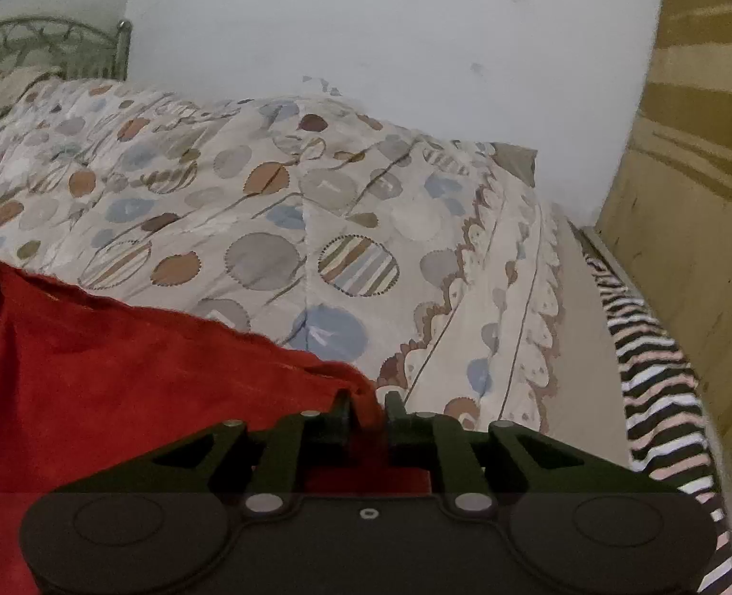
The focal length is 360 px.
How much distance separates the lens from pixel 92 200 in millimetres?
366

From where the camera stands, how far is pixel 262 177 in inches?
15.87

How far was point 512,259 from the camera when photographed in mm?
378

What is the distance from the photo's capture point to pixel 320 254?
34.4 cm

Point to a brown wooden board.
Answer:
[690, 176]

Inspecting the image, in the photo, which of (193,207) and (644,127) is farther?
(644,127)

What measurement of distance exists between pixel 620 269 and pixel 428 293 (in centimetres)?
83.0

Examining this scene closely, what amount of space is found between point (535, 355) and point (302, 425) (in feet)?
0.83

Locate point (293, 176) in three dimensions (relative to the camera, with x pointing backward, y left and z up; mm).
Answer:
(-411, 88, 147)

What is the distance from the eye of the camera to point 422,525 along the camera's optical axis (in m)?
0.05

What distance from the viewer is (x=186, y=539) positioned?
1.58 inches

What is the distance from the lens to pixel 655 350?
35.8 centimetres

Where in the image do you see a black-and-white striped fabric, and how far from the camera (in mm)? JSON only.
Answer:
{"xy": [652, 367], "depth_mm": 338}

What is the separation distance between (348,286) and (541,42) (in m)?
1.20

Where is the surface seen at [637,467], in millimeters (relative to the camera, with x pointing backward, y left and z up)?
(-257, -281, -172)

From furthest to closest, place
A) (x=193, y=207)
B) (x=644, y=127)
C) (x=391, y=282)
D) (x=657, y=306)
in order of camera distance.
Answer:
(x=644, y=127)
(x=657, y=306)
(x=193, y=207)
(x=391, y=282)

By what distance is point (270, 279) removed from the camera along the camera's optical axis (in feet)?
1.01

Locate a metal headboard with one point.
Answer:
(55, 47)

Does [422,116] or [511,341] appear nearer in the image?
[511,341]

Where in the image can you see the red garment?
(103,367)

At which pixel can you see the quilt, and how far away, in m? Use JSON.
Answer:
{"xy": [270, 224], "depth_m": 0.351}

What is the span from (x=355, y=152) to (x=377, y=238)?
17.3cm
